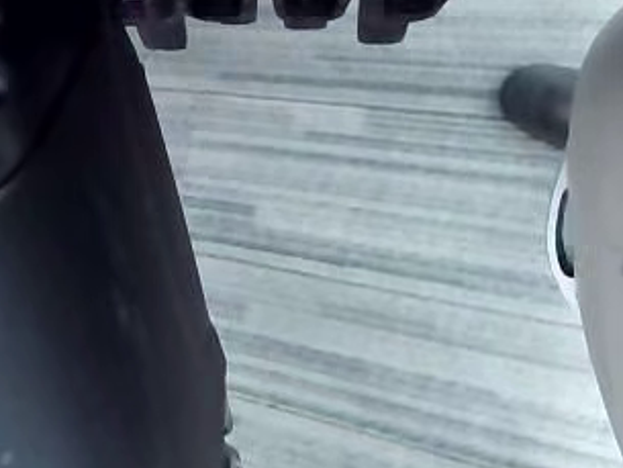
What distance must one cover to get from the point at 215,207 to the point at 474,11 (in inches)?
12.58

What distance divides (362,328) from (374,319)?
15mm

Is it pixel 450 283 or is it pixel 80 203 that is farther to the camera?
pixel 450 283

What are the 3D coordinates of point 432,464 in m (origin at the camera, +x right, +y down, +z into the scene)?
(0.106, 0.209, 0.620)

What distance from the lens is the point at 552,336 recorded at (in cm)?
58.5

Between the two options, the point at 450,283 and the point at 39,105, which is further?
the point at 450,283

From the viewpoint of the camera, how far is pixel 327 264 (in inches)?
24.82

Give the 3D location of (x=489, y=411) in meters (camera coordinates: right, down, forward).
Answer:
(0.154, 0.156, 0.603)

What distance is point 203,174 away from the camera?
65.7cm

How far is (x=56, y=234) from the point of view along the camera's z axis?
5.7 centimetres

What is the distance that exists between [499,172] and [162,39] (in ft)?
1.685

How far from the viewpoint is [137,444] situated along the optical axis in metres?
0.070

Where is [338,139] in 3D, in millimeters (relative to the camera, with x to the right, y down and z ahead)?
(26, -93, 619)

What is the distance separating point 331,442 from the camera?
0.642 metres

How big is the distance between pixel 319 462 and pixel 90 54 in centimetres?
63.8

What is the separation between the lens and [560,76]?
0.544 meters

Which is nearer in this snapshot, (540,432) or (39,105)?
(39,105)

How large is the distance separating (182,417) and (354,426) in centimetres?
58.3

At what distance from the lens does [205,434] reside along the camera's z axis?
0.281 feet

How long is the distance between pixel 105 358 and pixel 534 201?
56.0 centimetres

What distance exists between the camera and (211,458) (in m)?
0.088
